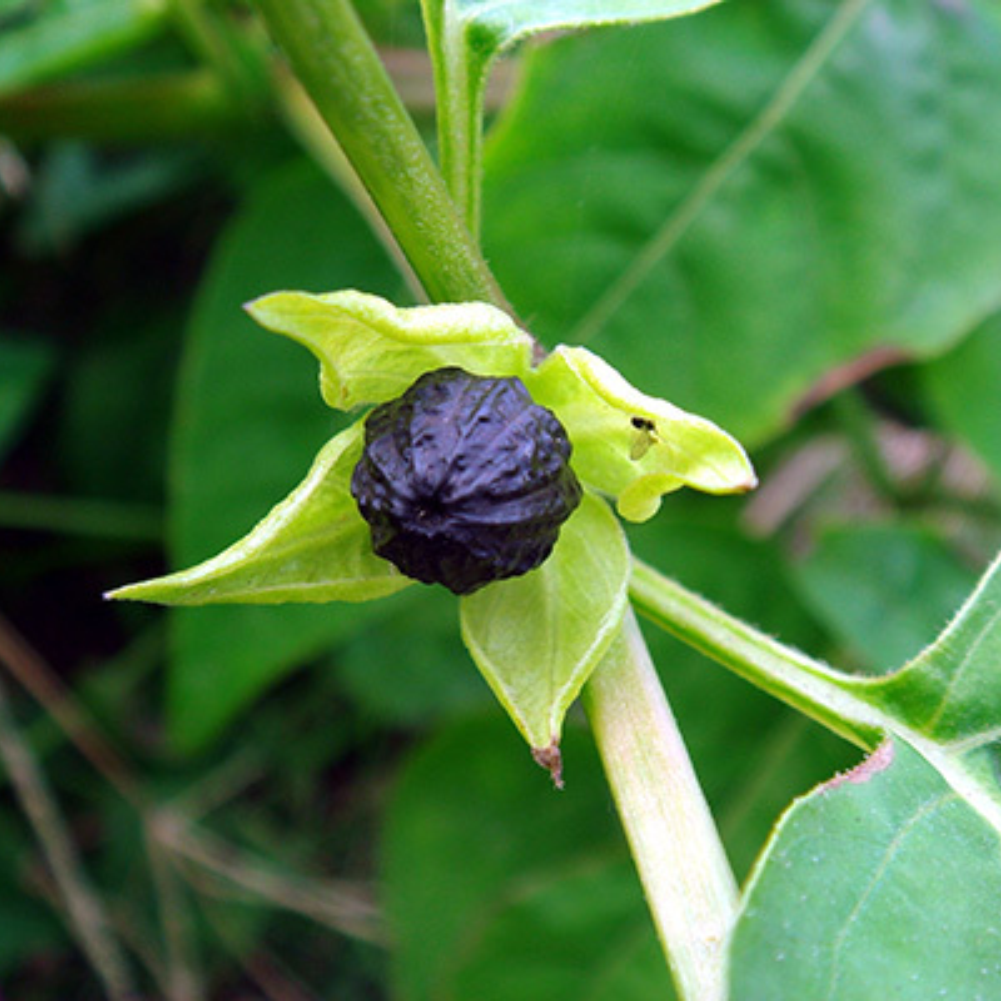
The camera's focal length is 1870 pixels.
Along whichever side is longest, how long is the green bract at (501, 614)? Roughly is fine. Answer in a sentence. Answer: I'd guess 1 inch.
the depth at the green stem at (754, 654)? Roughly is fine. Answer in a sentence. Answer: It's 3 inches away.
